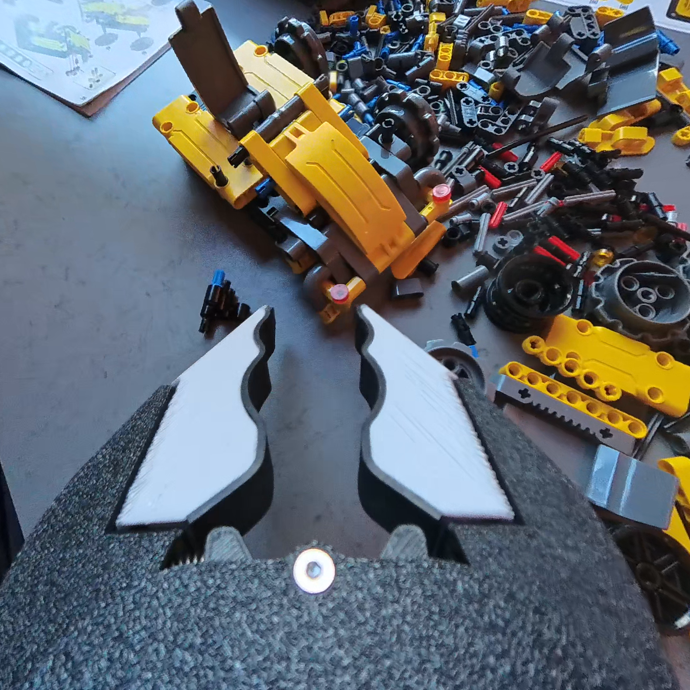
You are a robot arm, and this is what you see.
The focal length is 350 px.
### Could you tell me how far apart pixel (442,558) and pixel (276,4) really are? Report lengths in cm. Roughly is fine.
My estimate is 34 cm.

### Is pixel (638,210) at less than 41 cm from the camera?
Yes

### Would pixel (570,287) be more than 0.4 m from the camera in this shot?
No

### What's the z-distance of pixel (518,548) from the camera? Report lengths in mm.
About 61 mm from the camera.

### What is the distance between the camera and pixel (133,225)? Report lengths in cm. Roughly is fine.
I'd say 19 cm.

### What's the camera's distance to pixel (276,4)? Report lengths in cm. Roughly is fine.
Depth: 25 cm.

